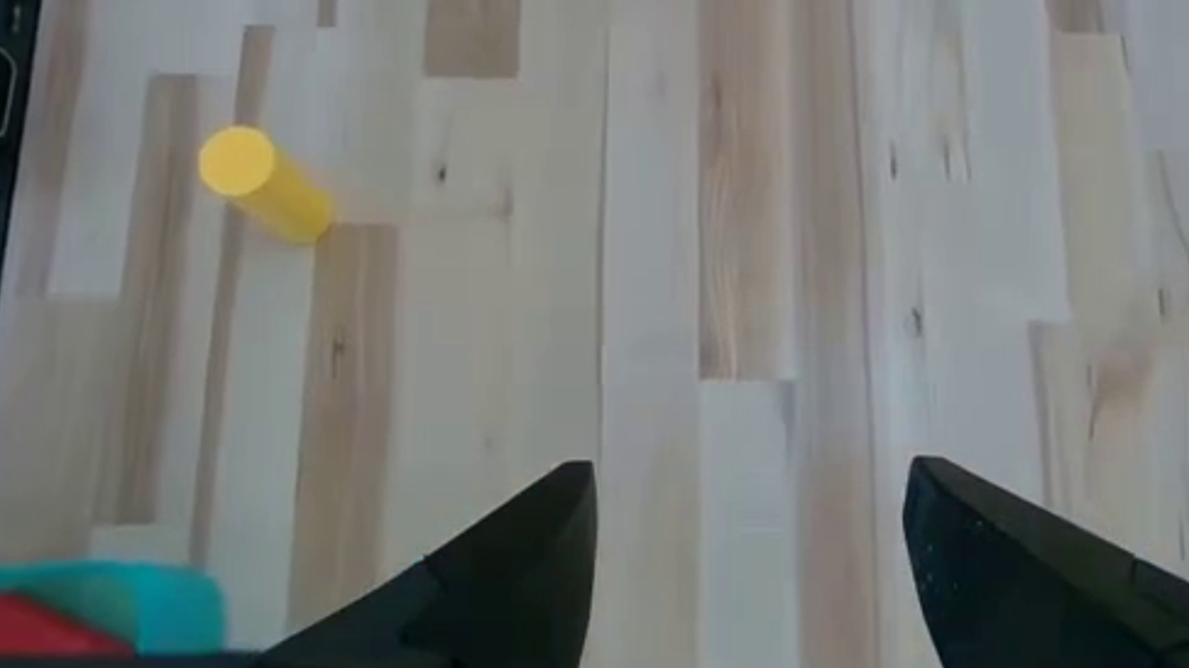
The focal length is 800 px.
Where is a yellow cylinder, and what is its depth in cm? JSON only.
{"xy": [253, 172], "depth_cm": 30.8}
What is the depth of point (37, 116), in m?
0.372
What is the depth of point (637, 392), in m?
0.359
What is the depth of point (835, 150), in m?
0.382
